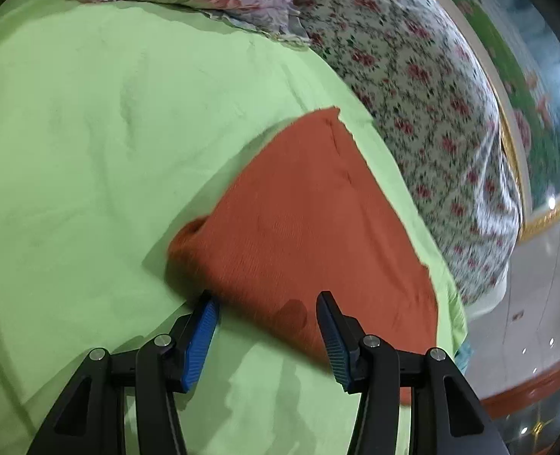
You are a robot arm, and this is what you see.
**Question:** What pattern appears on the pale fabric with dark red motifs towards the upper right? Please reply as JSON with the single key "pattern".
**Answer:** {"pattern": "floral"}

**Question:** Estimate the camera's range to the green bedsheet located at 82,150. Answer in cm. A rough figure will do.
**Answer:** about 10 centimeters

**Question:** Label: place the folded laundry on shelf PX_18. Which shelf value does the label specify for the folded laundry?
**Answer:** PX_18

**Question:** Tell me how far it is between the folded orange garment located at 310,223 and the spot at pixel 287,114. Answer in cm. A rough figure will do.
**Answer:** about 13 centimeters

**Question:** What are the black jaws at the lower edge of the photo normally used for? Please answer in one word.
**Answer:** Gripping

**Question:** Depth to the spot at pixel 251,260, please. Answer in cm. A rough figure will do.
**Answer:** about 13 centimeters

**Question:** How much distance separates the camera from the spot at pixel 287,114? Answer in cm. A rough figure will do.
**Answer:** about 23 centimeters

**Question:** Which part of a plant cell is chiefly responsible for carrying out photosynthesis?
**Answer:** The chloroplast

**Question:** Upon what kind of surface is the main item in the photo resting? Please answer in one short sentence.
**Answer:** It is resting on a light green cloth.

